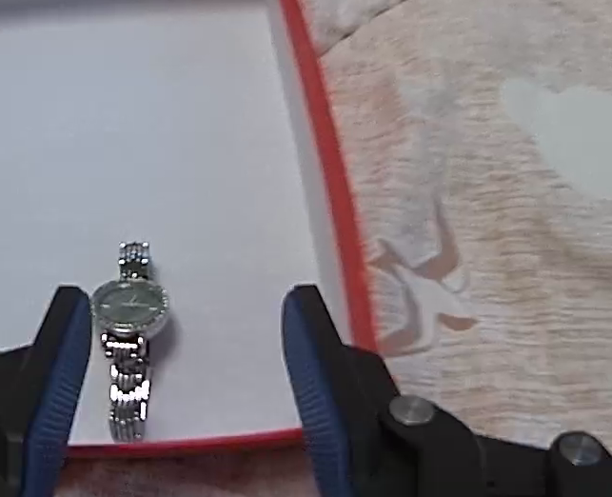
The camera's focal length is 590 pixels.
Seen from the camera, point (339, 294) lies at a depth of 6.6 in.
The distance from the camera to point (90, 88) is 8.4 in.
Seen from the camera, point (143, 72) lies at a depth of 8.7 in.
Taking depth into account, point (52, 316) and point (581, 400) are 5.8 in apart.
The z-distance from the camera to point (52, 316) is 4.1 in.
